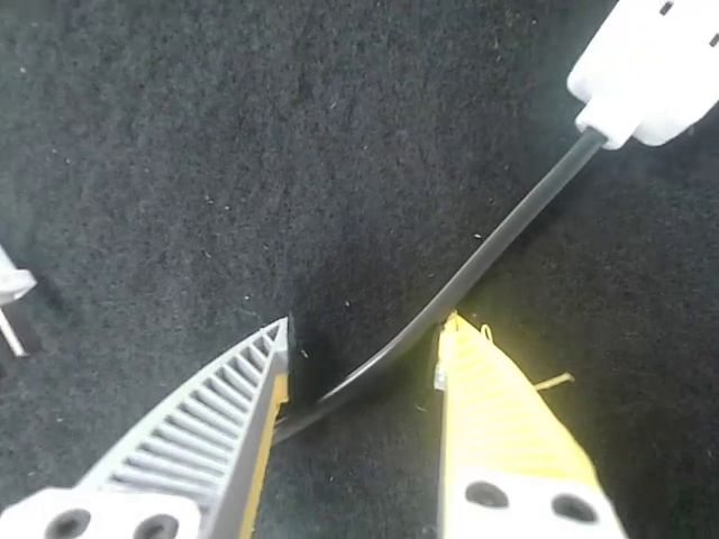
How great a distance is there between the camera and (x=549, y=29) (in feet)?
0.414

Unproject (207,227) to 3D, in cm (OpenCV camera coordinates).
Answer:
(-3.5, -0.9, 12.8)

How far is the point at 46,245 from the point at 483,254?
108mm

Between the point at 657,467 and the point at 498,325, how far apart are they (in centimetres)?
5.3

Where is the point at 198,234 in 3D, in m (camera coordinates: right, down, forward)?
(-0.037, -0.007, 0.128)

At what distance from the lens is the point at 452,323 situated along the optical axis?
0.391ft

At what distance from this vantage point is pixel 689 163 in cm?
12.6

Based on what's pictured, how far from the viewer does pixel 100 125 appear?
12.7 centimetres

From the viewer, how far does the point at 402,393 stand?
128 millimetres

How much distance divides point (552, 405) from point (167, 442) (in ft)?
0.302

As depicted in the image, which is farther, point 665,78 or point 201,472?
point 665,78

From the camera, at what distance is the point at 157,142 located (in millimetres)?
127

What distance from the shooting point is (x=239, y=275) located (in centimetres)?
12.8

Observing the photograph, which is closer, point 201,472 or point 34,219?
point 201,472

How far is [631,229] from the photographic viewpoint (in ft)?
0.416

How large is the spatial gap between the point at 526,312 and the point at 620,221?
0.105 feet

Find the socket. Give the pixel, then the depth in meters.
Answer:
[652, 62], 0.108 meters

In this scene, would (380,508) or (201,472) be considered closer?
(201,472)
